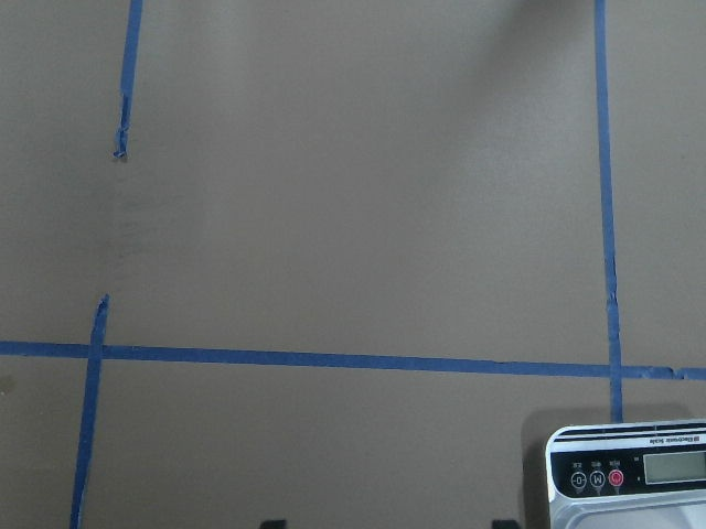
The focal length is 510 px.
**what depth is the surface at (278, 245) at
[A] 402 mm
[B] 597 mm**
A

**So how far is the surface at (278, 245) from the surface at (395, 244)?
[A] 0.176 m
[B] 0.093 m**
B

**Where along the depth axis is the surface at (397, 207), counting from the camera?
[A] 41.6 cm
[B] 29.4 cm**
A

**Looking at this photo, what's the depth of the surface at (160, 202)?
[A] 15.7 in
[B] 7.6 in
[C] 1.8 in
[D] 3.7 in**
A

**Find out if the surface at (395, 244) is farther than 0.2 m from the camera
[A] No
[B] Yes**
B

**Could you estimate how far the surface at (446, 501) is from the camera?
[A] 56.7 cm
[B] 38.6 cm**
B

